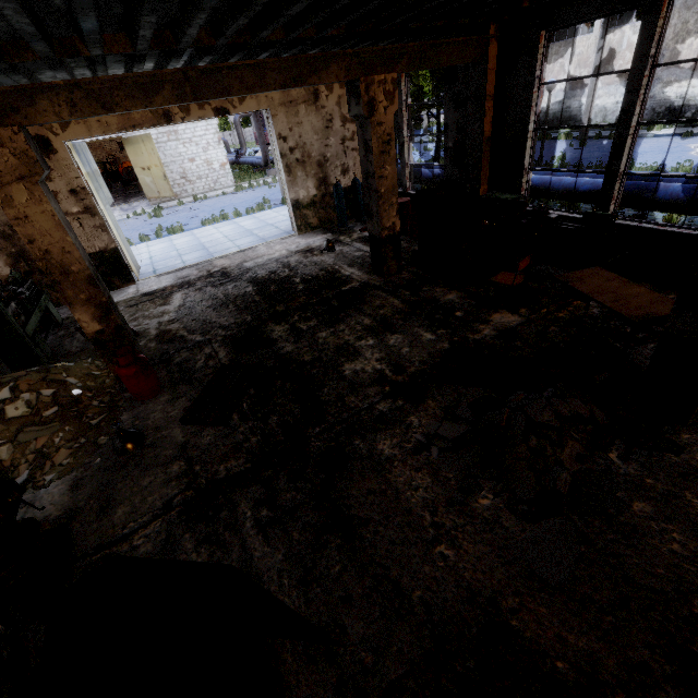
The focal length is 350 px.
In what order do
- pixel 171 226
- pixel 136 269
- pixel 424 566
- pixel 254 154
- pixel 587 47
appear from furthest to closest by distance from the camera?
pixel 254 154
pixel 587 47
pixel 171 226
pixel 136 269
pixel 424 566

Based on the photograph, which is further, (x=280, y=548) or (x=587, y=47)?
(x=587, y=47)

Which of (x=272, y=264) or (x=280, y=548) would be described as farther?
(x=272, y=264)

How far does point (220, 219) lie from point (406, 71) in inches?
515

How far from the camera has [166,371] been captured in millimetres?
6512

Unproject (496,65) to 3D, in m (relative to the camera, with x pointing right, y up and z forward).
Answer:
(3.16, 6.05, 7.46)

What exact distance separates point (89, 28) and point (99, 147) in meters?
79.1

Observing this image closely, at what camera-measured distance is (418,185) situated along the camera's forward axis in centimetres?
1748

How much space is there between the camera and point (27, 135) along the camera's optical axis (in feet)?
15.5

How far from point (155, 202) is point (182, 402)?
26.1 meters

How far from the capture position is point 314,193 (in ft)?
41.0

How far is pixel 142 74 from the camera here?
15.8ft

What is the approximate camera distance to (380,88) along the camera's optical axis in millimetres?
6523

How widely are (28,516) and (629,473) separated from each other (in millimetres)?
6880

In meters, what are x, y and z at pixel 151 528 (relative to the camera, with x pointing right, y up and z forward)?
(-2.21, -2.00, 3.89)

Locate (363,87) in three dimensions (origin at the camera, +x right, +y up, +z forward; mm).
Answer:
(269, 4768, 6371)

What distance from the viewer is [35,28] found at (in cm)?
318

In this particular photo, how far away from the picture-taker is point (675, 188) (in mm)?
7395

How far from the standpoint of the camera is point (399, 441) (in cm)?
439

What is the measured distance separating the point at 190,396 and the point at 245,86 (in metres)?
5.08

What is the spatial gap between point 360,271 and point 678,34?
25893 mm

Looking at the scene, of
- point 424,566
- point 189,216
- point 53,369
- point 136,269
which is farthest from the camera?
point 189,216

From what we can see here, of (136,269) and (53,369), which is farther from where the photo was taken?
(136,269)
